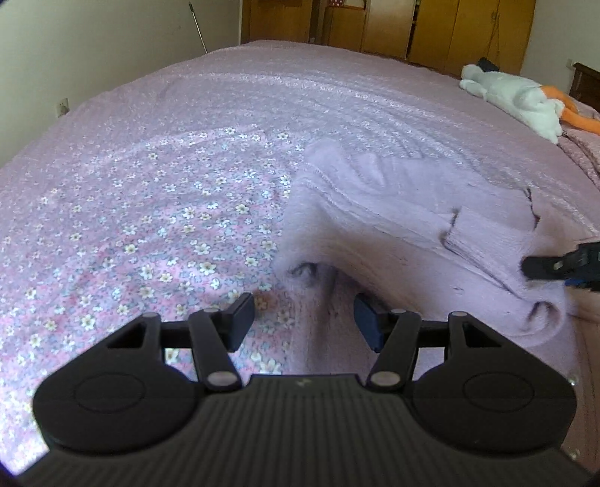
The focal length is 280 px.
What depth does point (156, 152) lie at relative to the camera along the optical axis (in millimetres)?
287

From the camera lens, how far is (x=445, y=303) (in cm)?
17.2

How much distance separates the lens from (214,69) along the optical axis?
58.9cm

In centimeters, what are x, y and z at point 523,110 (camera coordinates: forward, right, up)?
(71.6, 81.7, 46.5)

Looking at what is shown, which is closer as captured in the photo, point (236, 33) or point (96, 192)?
point (96, 192)

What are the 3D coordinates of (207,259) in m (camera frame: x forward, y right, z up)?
(0.187, -0.066, -0.016)

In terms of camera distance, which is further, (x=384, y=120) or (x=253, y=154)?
(x=384, y=120)

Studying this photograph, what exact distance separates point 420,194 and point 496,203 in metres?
0.119

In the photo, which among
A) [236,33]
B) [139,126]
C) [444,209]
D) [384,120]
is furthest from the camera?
[236,33]

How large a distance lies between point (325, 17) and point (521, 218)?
10.240 ft

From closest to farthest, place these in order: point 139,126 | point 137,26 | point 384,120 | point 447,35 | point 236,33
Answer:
1. point 139,126
2. point 384,120
3. point 137,26
4. point 447,35
5. point 236,33

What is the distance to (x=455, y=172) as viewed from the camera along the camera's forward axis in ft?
1.053

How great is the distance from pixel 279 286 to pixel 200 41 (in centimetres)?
298.1

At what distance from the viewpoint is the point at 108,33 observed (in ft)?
3.758

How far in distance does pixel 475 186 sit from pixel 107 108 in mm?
627

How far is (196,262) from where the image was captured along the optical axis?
18.5 cm

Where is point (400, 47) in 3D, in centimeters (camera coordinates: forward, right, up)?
(210.7, 93.4, 179.2)

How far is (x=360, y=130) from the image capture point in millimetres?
372

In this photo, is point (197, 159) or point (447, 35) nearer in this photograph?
point (197, 159)

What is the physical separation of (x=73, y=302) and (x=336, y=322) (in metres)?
0.188

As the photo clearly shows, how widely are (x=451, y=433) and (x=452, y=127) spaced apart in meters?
0.559

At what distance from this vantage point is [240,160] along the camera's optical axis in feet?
0.923

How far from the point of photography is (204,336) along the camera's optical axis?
8.1 cm
